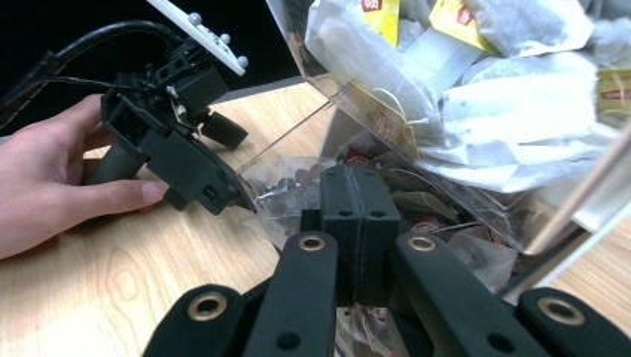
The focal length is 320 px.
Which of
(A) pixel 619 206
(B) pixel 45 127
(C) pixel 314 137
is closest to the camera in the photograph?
(A) pixel 619 206

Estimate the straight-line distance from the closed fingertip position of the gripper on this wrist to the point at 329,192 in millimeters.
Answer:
16

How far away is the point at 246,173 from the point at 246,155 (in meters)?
0.101

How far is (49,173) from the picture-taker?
0.660 ft

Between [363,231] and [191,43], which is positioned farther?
[191,43]

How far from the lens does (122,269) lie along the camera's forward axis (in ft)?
0.712

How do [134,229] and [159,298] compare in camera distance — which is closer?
[159,298]

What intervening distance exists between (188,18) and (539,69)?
0.557 feet

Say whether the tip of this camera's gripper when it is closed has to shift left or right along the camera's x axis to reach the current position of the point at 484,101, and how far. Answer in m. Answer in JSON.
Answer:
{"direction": "right", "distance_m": 0.041}

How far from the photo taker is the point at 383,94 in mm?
103

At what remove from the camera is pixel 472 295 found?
0.188ft

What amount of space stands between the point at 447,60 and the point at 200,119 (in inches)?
8.02

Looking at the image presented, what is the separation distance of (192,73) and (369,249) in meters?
0.161

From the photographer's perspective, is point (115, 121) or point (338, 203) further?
point (115, 121)

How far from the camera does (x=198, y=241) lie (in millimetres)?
239

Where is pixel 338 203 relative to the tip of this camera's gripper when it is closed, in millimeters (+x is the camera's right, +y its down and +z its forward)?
(-2, -2, -22)

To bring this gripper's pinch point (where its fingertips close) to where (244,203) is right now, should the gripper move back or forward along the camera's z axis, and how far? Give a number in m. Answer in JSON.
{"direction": "forward", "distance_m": 0.104}

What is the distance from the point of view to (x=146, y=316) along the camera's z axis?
196mm

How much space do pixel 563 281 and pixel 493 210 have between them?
204 mm

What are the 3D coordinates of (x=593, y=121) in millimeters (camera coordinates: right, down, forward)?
(78, -16, 89)

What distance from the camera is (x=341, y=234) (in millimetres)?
82

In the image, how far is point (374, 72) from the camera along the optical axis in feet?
0.330

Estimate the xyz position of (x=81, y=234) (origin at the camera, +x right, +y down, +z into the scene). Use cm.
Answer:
(-17.1, 4.0, 23.5)

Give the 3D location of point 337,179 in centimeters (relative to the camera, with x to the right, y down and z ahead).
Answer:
(0.8, 0.0, 11.4)

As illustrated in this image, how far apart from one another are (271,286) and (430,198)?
0.346 ft

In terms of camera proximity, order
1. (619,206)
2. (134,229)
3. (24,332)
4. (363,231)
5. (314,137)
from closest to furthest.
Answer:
(363,231) < (619,206) < (24,332) < (134,229) < (314,137)

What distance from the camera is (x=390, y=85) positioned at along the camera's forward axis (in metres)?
0.099
